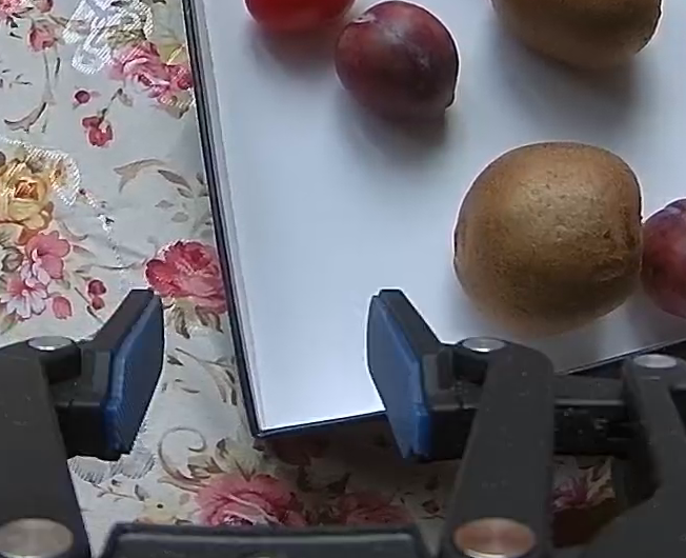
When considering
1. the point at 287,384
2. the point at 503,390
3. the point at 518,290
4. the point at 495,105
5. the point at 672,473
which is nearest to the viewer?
the point at 672,473

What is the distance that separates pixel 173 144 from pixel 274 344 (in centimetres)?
7.0

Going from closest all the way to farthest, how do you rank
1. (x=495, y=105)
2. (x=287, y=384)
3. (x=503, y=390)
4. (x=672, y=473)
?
(x=672, y=473)
(x=503, y=390)
(x=287, y=384)
(x=495, y=105)

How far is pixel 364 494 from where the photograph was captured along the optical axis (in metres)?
0.23

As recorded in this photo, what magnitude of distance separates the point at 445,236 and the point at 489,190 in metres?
0.03

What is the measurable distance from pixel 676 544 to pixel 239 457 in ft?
0.57

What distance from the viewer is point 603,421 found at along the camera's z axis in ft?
0.33

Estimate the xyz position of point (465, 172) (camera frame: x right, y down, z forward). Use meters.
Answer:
(0.039, -0.033, 0.243)

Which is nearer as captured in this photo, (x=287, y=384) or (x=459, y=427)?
(x=459, y=427)

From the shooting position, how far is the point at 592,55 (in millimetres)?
229

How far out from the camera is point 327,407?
0.748 feet

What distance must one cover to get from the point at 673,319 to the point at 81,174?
195 mm

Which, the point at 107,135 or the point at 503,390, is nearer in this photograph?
the point at 503,390

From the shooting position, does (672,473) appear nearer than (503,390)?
Yes

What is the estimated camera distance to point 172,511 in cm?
22.1

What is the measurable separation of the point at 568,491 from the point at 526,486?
17.7 cm

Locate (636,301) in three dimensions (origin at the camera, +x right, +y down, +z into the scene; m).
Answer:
(0.093, 0.010, 0.240)

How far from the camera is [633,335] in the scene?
0.24 meters

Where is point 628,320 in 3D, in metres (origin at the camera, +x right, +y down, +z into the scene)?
(0.090, 0.016, 0.239)

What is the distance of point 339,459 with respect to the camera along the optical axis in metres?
0.23

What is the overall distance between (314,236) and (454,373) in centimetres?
13.0

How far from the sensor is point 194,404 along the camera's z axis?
0.23 meters

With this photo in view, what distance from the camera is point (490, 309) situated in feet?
0.70
